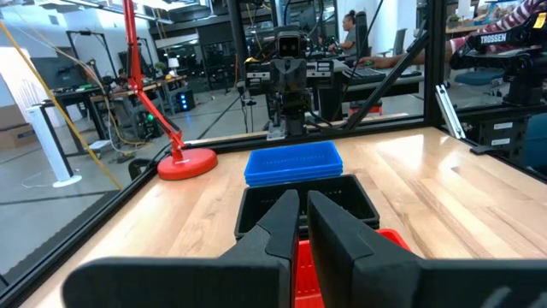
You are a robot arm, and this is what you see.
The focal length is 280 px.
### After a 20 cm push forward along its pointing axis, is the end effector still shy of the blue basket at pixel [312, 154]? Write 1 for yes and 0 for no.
1

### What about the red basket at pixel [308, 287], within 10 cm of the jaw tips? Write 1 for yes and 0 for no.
0

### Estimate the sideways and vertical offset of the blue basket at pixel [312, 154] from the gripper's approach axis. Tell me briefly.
You'd move 5.7 cm right and 11.9 cm down.

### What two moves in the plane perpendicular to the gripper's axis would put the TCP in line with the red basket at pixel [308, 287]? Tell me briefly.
Go 2.1 cm right and 15.0 cm down.

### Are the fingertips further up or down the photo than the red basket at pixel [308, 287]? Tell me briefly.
In the photo, the fingertips appear further up.

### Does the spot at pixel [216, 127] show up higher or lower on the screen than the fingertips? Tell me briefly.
In the picture, the spot at pixel [216, 127] appears higher than the fingertips.

